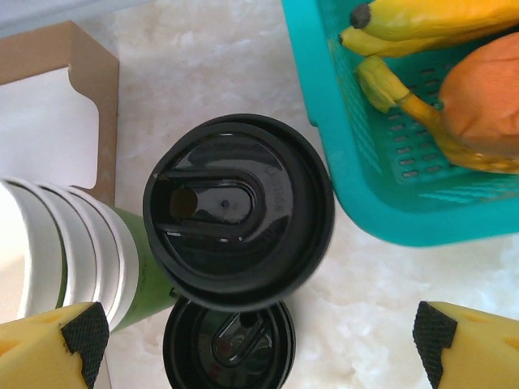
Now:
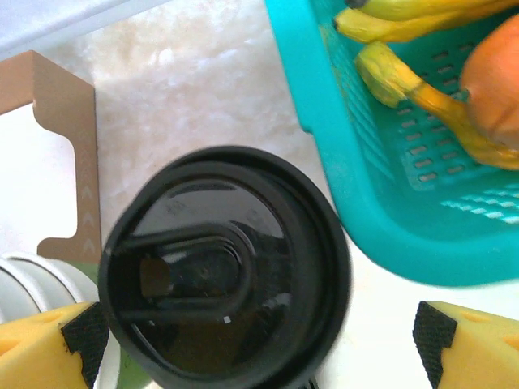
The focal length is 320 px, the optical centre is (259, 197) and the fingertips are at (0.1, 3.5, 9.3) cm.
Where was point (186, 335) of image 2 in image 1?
[202, 247]
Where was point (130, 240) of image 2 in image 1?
[172, 171]
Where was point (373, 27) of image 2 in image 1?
[371, 44]
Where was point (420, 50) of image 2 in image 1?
[410, 66]
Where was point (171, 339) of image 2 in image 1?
[190, 248]
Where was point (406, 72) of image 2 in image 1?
[397, 83]
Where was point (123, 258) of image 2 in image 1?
[164, 183]
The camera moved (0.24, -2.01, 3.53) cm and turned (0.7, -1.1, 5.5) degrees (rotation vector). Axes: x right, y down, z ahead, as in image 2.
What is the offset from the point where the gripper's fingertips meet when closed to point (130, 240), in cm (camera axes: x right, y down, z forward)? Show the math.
Match in image 1: (172, 171)
Lens distortion: small
Without the rotation = (172, 171) rotated by (-0.7, 1.1, -5.5) degrees = (177, 183)
Parallax in y = 183 - 240 = -57 px
Pixels from centre = 183 - 197 = -14 px
Depth = (focal length * move down - pixels from centre * move ahead) / parallax = (320 * (-2.01) - (-14) * 3.53) / (-57) = (-643.2 - (-49.42)) / (-57) = -593.78 / (-57) = 10.4 cm
Right of the camera = (x - centre x) * depth / focal length = (130 - 259) * 10.4 / 320 = -4.2 cm
Down from the camera = (y - centre y) * depth / focal length = (240 - 197) * 10.4 / 320 = 1.4 cm
From the fingertips = (right, down, depth) - fingertips = (-4.2, 1.4, 10.4) - (0.1, 3.5, 9.3) = (-4.3, -2.1, 1.1) cm
Between the fingers? no
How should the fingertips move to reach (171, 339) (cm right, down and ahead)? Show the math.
Match in image 1: (190, 248)
Lens distortion: small
Without the rotation = (190, 248) rotated by (-0.7, 1.1, -5.5) degrees = (202, 258)
Parallax in y = 258 - 339 = -81 px
Pixels from centre = 258 - 197 = 61 px
Depth = (focal length * move down - pixels from centre * move ahead) / parallax = (320 * (-2.01) - 61 * 3.53) / (-81) = (-643.2 - 215.33) / (-81) = -858.53 / (-81) = 10.6 cm
Right of the camera = (x - centre x) * depth / focal length = (171 - 259) * 10.6 / 320 = -2.9 cm
Down from the camera = (y - centre y) * depth / focal length = (339 - 197) * 10.6 / 320 = 4.7 cm
From the fingertips = (right, down, depth) - fingertips = (-2.9, 4.7, 10.6) - (0.1, 3.5, 9.3) = (-3.0, 1.2, 1.3) cm
Between the fingers? maybe
